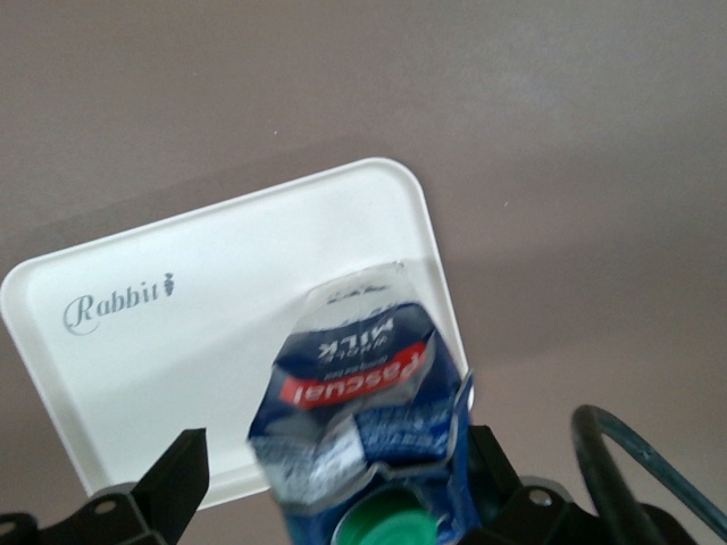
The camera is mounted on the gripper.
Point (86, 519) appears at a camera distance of ten centimetres.
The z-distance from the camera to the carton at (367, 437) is thirteen centimetres.
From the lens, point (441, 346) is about eighteen centimetres away.
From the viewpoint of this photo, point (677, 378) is thirty-six centimetres away.
